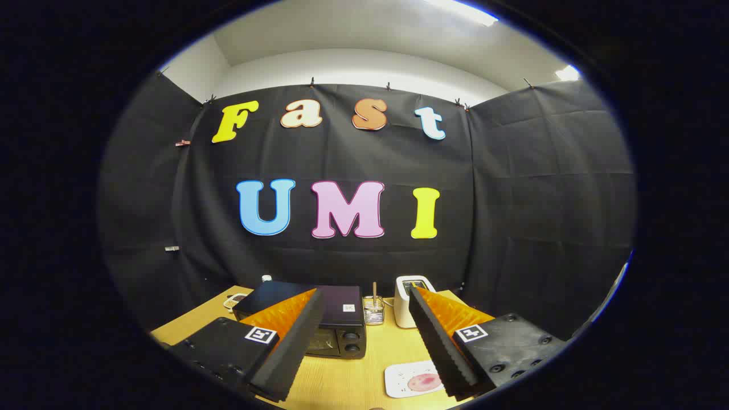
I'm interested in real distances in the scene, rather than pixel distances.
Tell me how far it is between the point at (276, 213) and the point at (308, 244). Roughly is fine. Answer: 10 inches
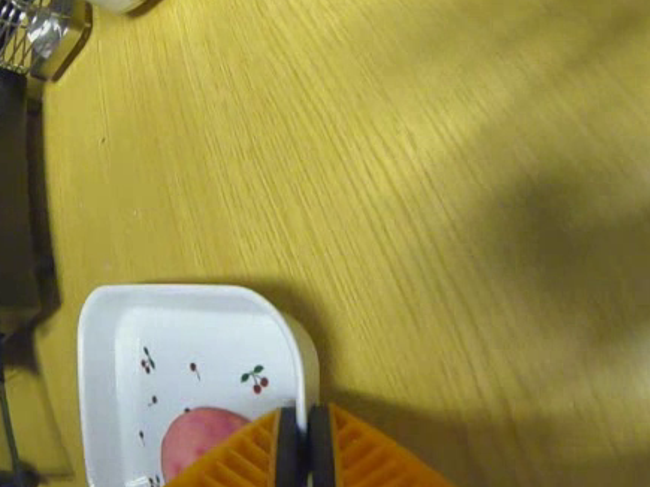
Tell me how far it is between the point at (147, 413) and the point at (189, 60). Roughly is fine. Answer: 9 inches
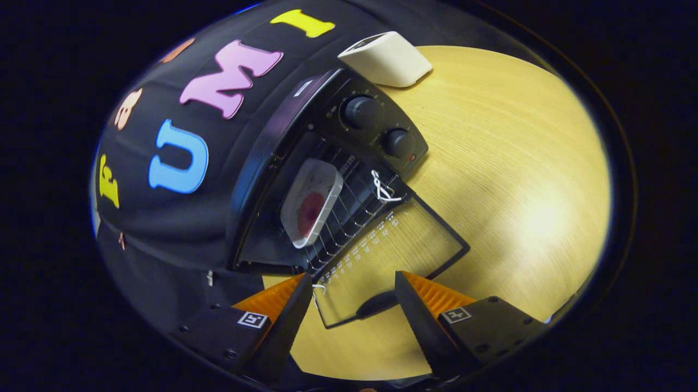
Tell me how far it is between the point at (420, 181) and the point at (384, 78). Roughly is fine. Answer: 13 inches
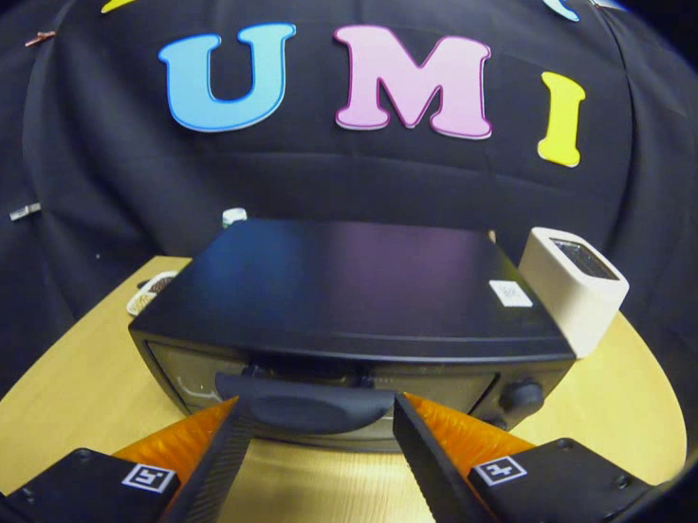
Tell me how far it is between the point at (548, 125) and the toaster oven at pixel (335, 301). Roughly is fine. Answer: 35 inches
